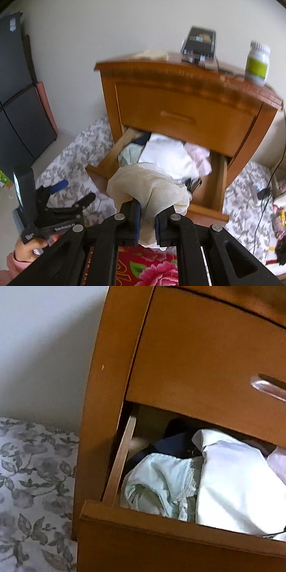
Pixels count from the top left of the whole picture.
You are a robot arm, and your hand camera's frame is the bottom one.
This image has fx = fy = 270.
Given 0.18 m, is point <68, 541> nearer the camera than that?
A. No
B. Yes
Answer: A
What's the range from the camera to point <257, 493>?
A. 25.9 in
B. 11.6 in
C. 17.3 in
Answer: B
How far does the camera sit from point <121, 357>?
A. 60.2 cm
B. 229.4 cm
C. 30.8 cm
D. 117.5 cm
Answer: C
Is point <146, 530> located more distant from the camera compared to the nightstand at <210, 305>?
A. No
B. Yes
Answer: A
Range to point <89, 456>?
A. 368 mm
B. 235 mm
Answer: A
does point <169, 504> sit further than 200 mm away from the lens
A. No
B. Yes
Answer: B
